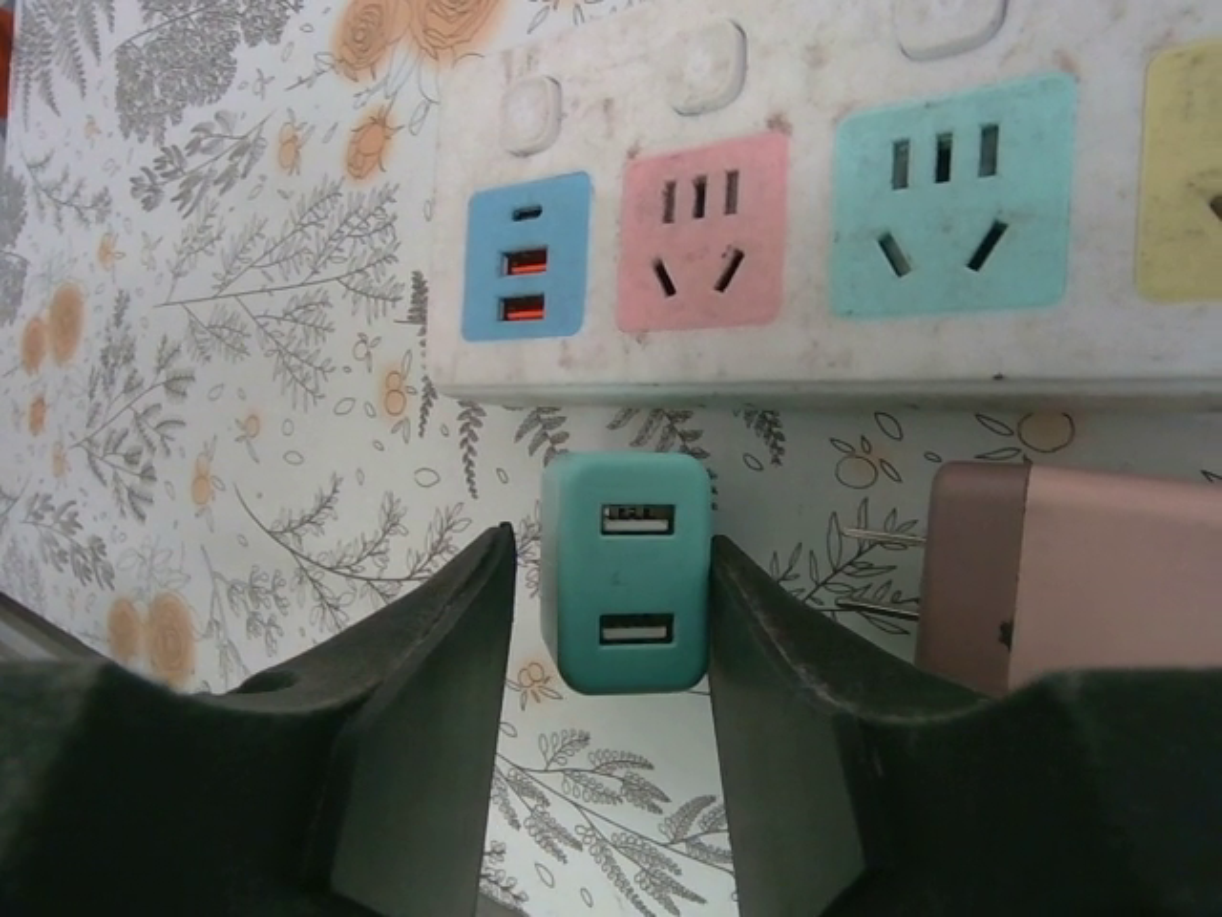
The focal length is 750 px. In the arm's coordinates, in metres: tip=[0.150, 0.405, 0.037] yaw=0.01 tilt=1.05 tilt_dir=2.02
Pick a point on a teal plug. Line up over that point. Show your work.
Teal plug: at (625, 514)
Going straight down, the gripper lands at: (679, 543)
Offset right in the picture: about 0.017 m (measured parallel to the ground, though from here the point appears left of the landing spot)
Offset up in the picture: about 0.009 m
Picture right, in the arm's axes = (cos(yaw), sin(yaw)) = (cos(0.01), sin(0.01)) = (1.000, 0.010)
Picture up, in the arm's axes = (-sin(yaw), cos(yaw)) = (-0.010, 1.000)
Move = offset right * picture right + offset up * picture up = 0.017 * (1.000, 0.010) + 0.009 * (-0.010, 1.000) = (0.017, 0.009) m
New position = tip + move = (0.150, 0.405) + (0.017, 0.009) = (0.167, 0.414) m
Length of the move = sqrt(0.017^2 + 0.009^2) = 0.019 m
Lined up to begin with (within 0.02 m)? 0.019 < 0.02, so yes
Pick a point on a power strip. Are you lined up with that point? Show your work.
Power strip: at (816, 201)
Going straight down, the gripper lands at: (679, 543)
Offset right in the picture: about 0.045 m
Offset up in the picture: about 0.061 m
Picture right, in the arm's axes = (cos(yaw), sin(yaw)) = (cos(0.01), sin(0.01)) = (1.000, 0.010)
Picture up, in the arm's axes = (-sin(yaw), cos(yaw)) = (-0.010, 1.000)
Move = offset right * picture right + offset up * picture up = 0.045 * (1.000, 0.010) + 0.061 * (-0.010, 1.000) = (0.044, 0.061) m
New position = tip + move = (0.150, 0.405) + (0.044, 0.061) = (0.194, 0.466) m
Length of the move = sqrt(0.044^2 + 0.061^2) = 0.075 m
Lined up (within 0.02 m)? 0.075 >= 0.02, so no
